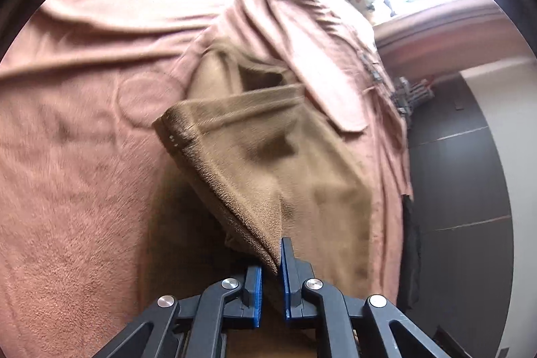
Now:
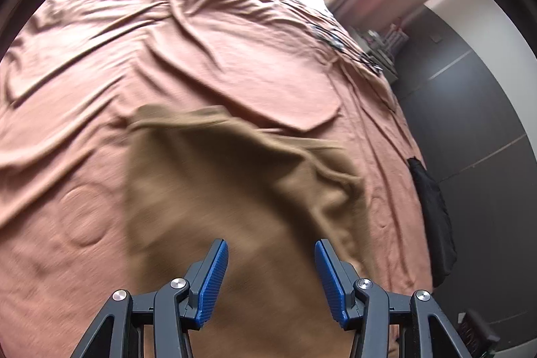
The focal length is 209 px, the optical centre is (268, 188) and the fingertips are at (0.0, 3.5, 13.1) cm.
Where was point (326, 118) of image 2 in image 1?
[356, 130]
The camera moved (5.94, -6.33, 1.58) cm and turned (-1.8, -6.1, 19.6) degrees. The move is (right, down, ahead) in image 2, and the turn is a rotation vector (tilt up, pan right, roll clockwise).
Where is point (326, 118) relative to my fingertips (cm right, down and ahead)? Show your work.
Match in image 1: (356, 130)
Lens distortion: too large to triangulate
Depth by eye ≈ 32.0 cm
Right of the camera ≈ 9.5 cm
Down from the camera ≈ -11.6 cm
From the fingertips = (right, down, depth) − fingertips = (9.5, -11.6, 32.0) − (0.0, 3.5, 13.1) = (9.5, -15.1, 18.9) cm
Would the fingertips close on that exact spot? no
